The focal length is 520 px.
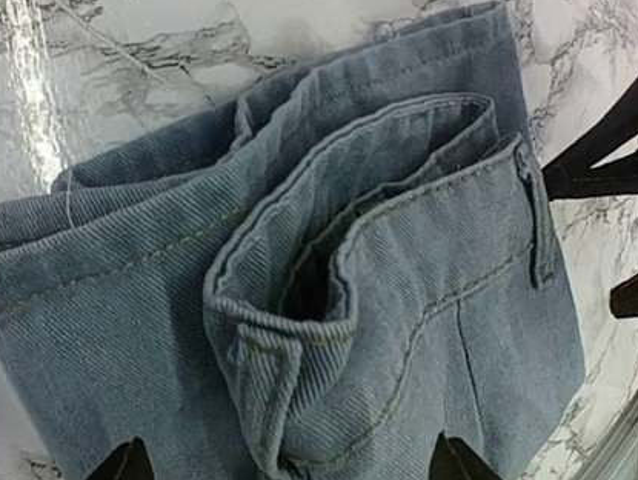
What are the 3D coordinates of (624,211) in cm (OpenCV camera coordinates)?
(24.9, -1.9, 37.2)

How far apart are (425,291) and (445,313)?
15mm

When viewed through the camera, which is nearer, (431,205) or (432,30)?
(431,205)

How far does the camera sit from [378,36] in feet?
0.681

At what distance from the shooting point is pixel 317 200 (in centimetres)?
14.6

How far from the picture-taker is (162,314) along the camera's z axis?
120 millimetres

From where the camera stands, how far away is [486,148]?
0.198m

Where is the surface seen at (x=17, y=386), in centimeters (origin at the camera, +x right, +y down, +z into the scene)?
(-7.4, 3.8, 11.0)

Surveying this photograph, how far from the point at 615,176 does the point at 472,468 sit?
169mm

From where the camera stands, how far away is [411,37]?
0.188 metres

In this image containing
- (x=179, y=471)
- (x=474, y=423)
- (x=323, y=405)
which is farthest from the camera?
(x=474, y=423)

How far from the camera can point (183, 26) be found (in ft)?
0.518

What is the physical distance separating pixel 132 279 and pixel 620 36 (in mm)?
440

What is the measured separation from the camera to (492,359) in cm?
18.8

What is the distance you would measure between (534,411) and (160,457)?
0.160 meters

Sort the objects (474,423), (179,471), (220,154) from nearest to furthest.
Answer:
(179,471), (220,154), (474,423)

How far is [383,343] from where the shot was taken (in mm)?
128

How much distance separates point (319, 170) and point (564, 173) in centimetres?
11.0

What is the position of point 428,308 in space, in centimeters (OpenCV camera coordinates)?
(3.5, 2.2, 16.4)

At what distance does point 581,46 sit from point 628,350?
0.256 metres

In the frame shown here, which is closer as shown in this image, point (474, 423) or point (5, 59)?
point (5, 59)

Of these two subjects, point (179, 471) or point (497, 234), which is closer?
point (179, 471)

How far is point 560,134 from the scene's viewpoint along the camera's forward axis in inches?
11.83
